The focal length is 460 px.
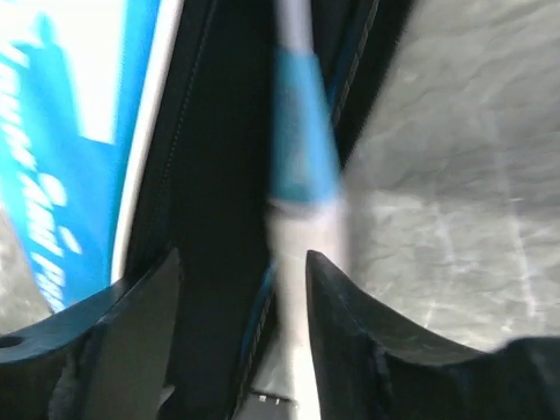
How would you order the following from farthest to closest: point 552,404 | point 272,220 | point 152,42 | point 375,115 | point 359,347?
point 272,220 > point 375,115 > point 152,42 > point 359,347 > point 552,404

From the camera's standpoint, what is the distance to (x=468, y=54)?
0.13m

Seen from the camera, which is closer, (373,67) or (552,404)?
(552,404)

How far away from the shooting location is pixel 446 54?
136 millimetres

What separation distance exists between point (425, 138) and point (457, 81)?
0.83 inches

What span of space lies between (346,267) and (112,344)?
130mm

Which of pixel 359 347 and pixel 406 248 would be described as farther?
pixel 406 248

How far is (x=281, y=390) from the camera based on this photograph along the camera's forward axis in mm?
273

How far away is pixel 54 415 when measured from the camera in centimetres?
6.0

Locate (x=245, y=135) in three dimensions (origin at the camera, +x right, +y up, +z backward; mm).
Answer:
(-12, 25, -152)

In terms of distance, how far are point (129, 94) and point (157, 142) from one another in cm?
1.5

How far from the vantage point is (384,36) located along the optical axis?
5.51 inches

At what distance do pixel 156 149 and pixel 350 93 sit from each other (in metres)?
0.07

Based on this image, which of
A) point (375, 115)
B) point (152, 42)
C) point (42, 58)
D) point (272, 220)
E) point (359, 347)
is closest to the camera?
point (359, 347)

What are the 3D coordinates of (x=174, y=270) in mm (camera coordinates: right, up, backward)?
(-33, -18, -138)

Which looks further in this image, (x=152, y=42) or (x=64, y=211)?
(x=64, y=211)

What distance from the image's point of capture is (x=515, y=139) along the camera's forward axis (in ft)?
0.46

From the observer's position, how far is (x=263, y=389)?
0.28 metres

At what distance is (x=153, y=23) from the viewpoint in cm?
11.0

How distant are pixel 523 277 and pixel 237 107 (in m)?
0.12

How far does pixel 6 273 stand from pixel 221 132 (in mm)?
305

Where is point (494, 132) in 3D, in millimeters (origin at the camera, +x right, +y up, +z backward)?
(66, 24, -142)

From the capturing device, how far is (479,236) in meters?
0.16
